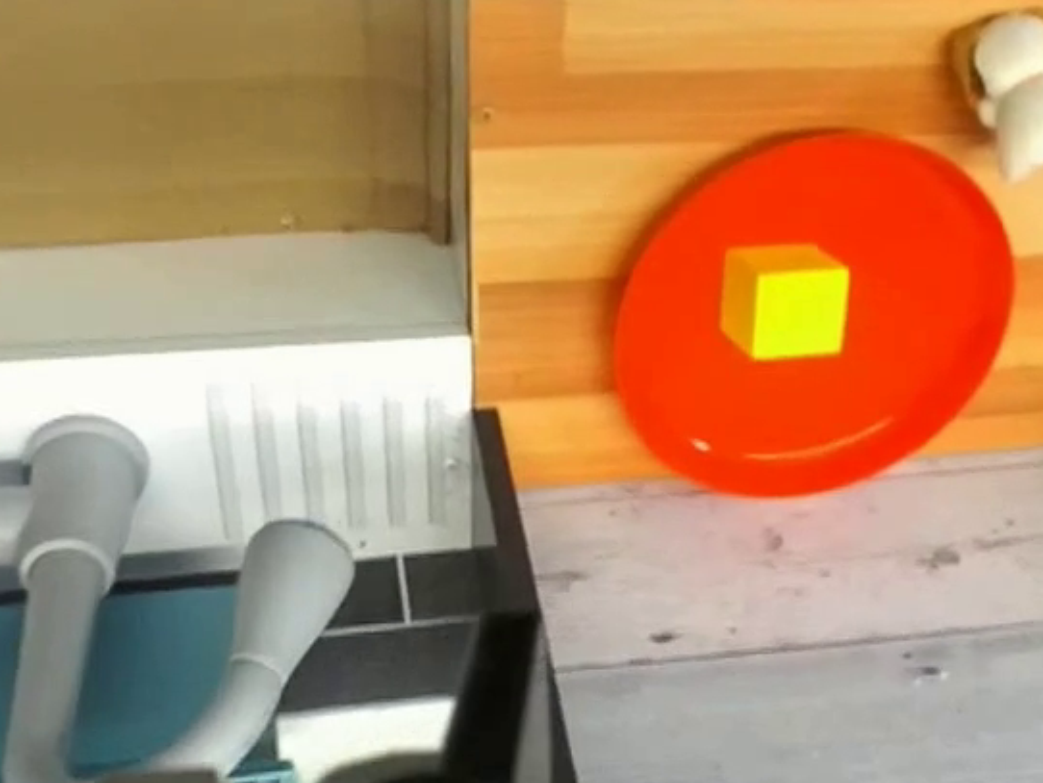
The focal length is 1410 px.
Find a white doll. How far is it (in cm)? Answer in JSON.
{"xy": [1032, 112], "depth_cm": 60.4}
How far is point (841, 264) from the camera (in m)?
0.636
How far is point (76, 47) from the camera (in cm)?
60.4
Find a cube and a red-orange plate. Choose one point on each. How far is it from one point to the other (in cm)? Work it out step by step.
Cube: pixel (784, 281), depth ≈ 62.0 cm
Red-orange plate: pixel (759, 426), depth ≈ 68.2 cm
Offset across the image ≈ 6.1 cm
Depth offset = 68.2 - 62.0 = 6.2 cm
Straight-line distance = √(offset across the image² + depth offset²) = √(6.1² + 6.2²) = 8.7 cm
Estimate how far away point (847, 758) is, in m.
0.575
